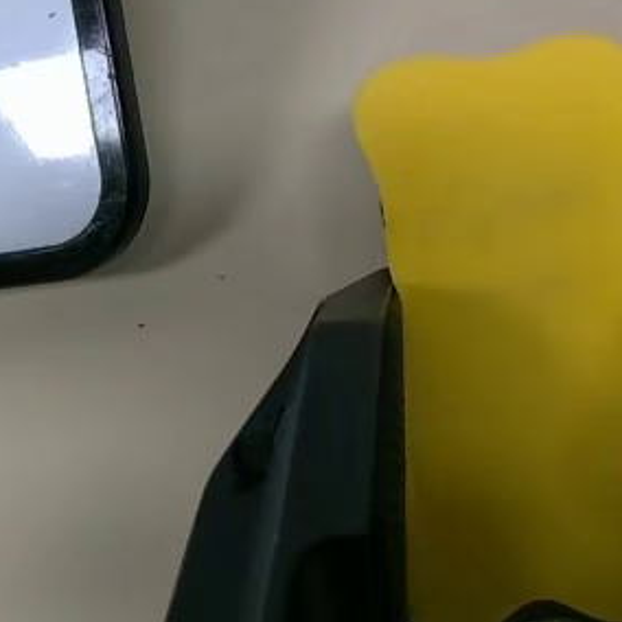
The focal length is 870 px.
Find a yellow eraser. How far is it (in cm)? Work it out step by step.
Position in the image: (544, 461)
Edge pixels: (494, 58), (554, 602)
Span in the image = sqrt((554 - 494)^2 + (602 - 58)^2) = 547 px
True span ≈ 5.8 cm
Depth = focal length * true span / span in the image = 870 * 5.8 / 547 = 9.2 cm
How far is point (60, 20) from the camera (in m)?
0.103
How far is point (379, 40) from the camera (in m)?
0.115
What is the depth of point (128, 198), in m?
0.102
